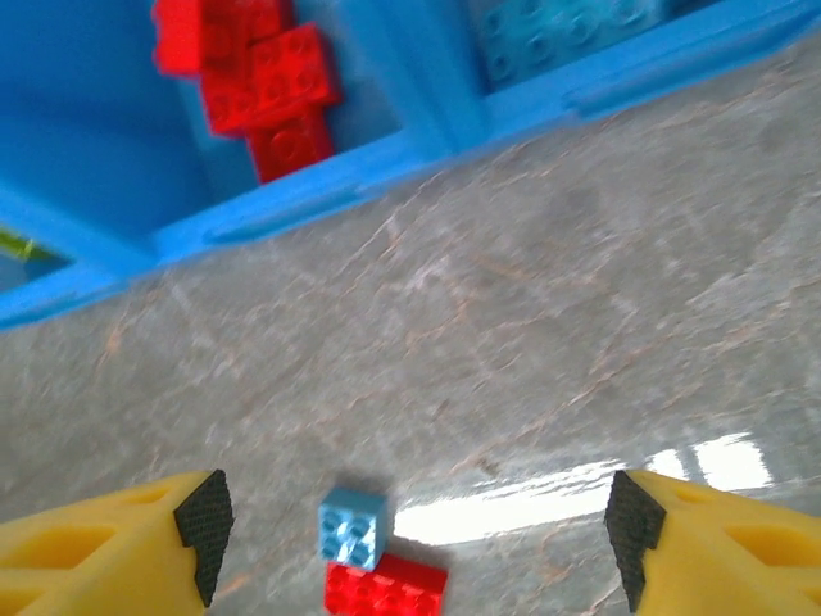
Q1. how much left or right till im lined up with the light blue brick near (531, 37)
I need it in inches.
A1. right: 1.7 in

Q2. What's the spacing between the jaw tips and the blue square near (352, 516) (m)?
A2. about 0.185 m

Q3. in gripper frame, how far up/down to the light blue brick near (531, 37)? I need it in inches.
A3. up: 3.2 in

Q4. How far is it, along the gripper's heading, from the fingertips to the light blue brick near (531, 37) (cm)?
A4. about 14.2 cm

